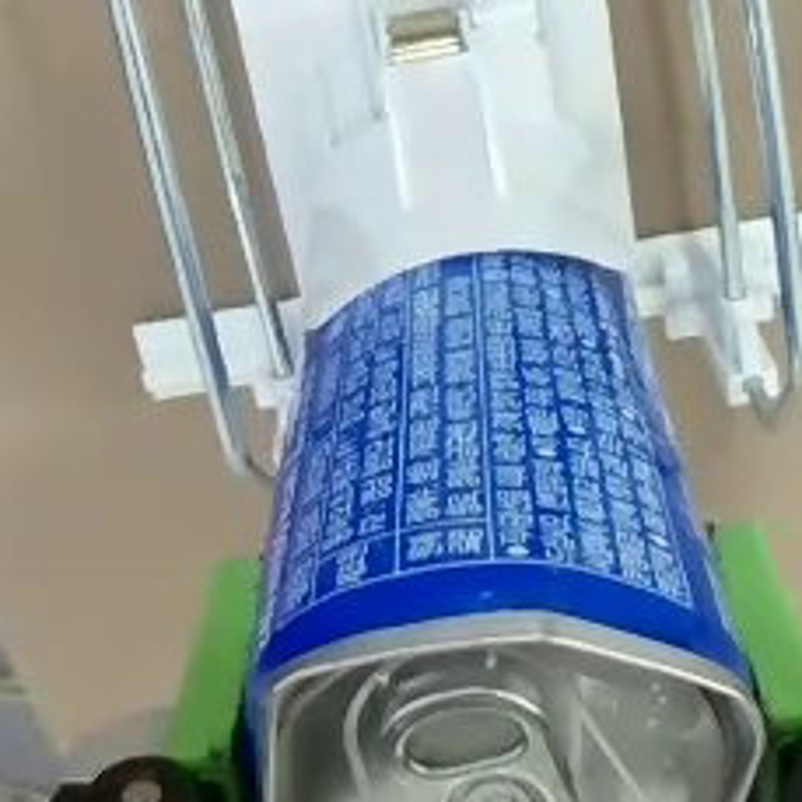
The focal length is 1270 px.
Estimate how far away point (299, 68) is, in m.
0.223
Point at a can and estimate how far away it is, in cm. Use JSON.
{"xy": [499, 688], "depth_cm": 10.5}
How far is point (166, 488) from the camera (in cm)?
26.7
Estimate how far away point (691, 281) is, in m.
0.244
